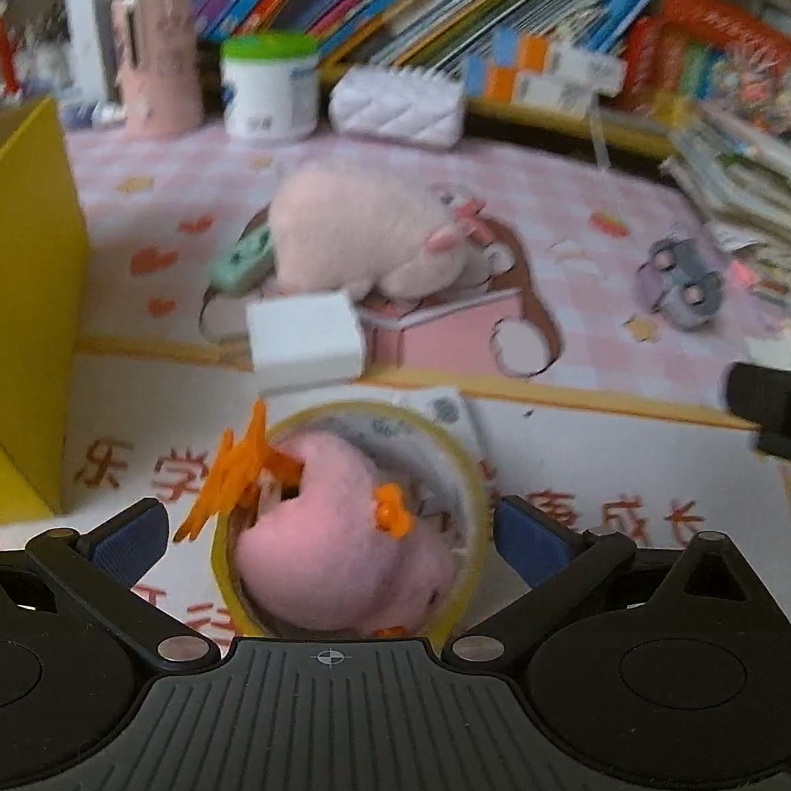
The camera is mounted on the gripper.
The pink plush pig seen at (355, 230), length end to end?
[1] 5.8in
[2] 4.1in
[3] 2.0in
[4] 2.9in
2
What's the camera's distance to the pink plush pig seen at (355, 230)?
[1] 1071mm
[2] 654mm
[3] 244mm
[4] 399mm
3
